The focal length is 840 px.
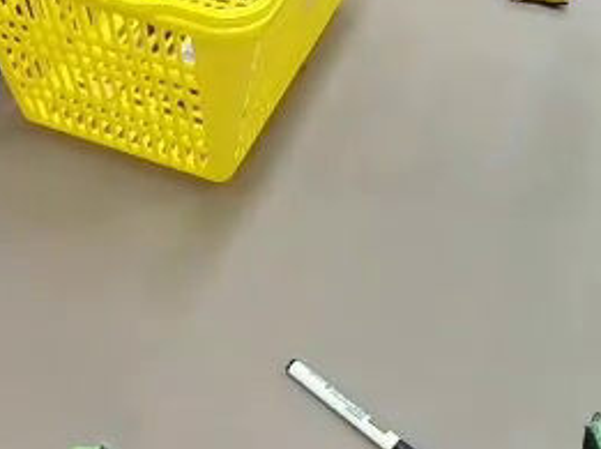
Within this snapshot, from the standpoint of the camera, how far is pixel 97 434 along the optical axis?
1.655 feet

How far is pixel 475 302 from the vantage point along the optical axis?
22.96 inches

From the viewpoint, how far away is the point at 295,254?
0.602 meters

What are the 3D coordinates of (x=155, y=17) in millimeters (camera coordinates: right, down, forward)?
(-86, -122, 476)

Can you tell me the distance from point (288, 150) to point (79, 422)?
0.276 metres

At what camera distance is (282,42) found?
586 mm

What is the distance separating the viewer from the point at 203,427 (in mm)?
512

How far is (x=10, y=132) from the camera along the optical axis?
0.661 m

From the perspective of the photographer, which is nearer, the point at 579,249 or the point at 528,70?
the point at 579,249

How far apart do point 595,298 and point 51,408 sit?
390 mm

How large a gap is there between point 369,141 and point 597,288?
0.718 ft

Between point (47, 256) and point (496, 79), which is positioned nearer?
point (47, 256)

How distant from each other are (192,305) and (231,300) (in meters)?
0.027

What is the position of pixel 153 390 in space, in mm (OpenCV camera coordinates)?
(-95, 107, 527)

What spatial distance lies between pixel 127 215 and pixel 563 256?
1.085 ft

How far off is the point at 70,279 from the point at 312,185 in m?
0.198

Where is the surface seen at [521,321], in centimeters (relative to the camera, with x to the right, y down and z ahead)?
(15.6, 6.9, 57.4)

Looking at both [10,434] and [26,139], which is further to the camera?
[26,139]

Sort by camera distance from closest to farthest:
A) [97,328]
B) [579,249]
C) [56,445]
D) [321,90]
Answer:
[56,445], [97,328], [579,249], [321,90]

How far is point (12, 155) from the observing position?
0.645 m

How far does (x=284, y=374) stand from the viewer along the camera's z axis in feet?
1.769

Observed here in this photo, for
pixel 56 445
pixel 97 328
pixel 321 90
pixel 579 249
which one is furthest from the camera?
pixel 321 90

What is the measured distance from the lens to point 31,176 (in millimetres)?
633
